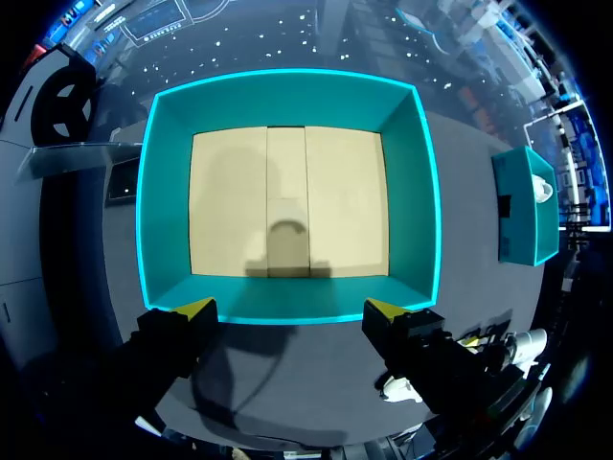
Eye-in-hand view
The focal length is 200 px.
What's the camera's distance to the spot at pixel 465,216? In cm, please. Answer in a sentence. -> The spot at pixel 465,216 lies at roughly 34.9 centimetres from the camera.
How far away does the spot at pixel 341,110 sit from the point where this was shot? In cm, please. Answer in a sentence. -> Measured from the camera, the spot at pixel 341,110 is 27.6 centimetres away.
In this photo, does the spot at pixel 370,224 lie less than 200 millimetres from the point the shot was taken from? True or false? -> false
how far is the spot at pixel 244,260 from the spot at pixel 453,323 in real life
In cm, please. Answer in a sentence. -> Going straight from the spot at pixel 453,323 to the spot at pixel 244,260 covers 50.7 centimetres.
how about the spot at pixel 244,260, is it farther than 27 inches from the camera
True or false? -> false
